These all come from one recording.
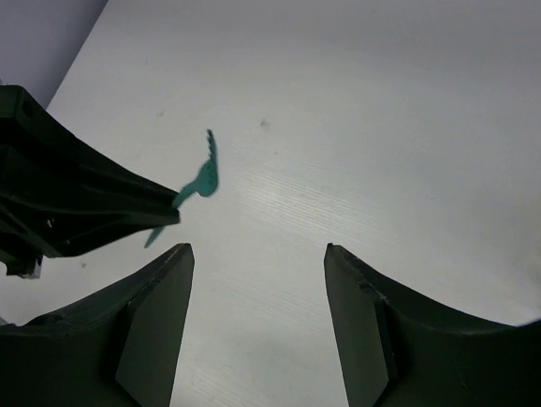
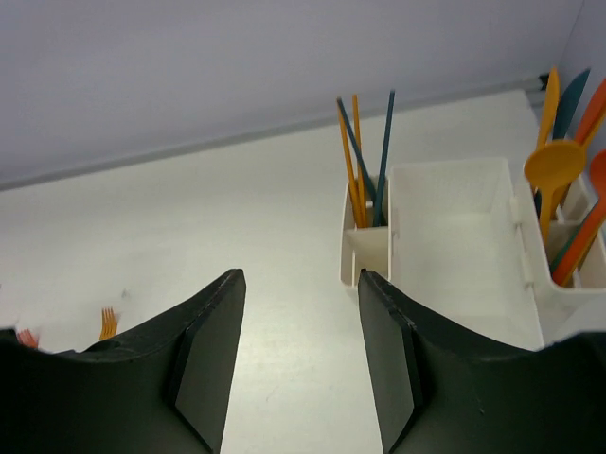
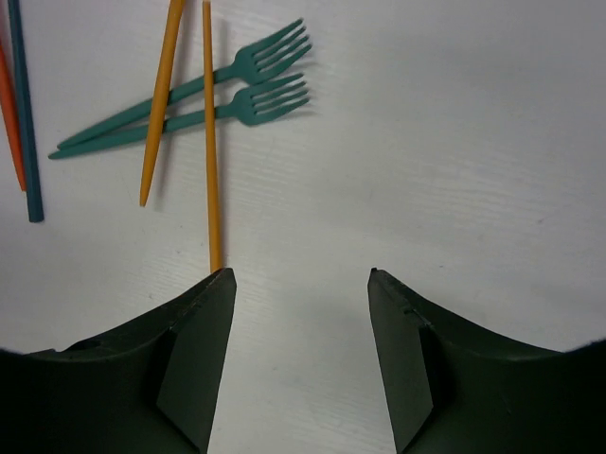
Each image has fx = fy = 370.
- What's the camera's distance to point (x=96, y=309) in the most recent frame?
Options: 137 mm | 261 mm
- 261 mm
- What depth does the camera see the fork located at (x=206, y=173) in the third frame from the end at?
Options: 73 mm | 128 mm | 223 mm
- 223 mm
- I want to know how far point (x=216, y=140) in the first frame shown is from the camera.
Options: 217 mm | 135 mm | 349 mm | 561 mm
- 561 mm
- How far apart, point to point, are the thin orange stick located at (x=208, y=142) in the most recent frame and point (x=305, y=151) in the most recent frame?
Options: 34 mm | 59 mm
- 59 mm
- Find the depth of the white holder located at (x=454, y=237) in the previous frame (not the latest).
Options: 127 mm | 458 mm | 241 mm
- 458 mm
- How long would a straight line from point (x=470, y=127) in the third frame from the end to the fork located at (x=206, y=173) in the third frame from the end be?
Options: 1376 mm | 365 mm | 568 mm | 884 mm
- 365 mm
